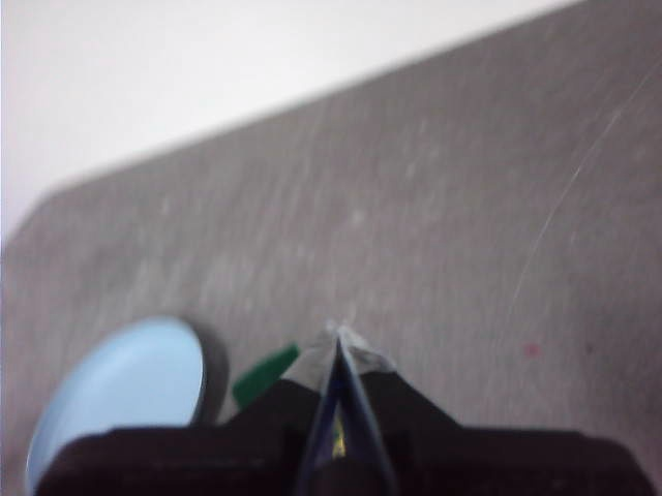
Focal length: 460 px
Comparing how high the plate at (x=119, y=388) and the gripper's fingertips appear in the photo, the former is lower.
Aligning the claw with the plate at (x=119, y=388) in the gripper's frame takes 23.0 cm to the left and 24.5 cm down.
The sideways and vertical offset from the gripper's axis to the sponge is 6.2 cm to the left and 16.8 cm down.
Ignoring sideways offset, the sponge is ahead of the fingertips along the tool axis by 20.9 cm.
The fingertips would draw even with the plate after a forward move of 29.1 cm.
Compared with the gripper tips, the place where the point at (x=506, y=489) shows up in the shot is lower.
